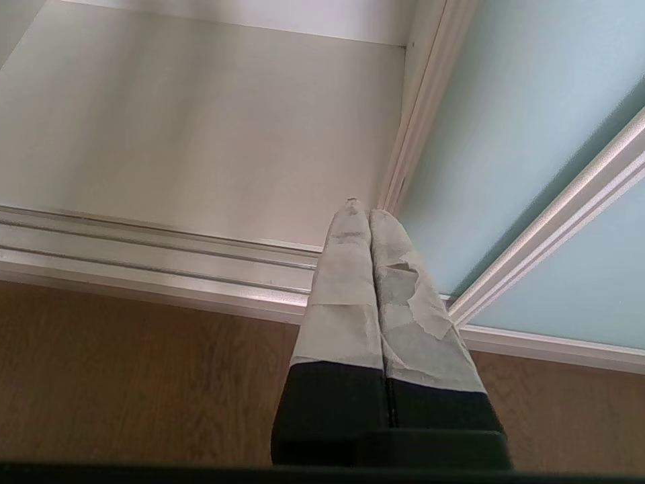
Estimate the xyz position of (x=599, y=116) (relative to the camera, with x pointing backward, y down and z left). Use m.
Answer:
(-0.289, -0.085, -0.187)

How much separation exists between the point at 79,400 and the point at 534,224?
0.643 meters

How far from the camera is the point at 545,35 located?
24.3 cm

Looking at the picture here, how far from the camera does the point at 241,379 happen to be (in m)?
0.648

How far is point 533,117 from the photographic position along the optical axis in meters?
0.298

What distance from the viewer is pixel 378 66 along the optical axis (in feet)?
2.700

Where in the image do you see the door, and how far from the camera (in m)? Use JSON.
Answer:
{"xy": [531, 101], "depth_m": 0.285}

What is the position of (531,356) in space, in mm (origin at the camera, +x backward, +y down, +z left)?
(-677, 181, -331)

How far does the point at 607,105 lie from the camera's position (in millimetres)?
279

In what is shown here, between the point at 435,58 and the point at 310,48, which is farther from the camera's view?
the point at 310,48

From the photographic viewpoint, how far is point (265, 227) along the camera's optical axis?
2.223ft

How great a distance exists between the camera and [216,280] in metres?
0.641

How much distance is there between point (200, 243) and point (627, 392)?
709 millimetres

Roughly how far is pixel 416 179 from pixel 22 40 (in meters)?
0.844

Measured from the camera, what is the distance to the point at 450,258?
1.674 ft

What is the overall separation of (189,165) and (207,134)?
66mm

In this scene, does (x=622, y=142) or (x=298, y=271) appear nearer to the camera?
(x=622, y=142)

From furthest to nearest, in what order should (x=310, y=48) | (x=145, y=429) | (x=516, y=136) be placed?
(x=310, y=48) → (x=145, y=429) → (x=516, y=136)
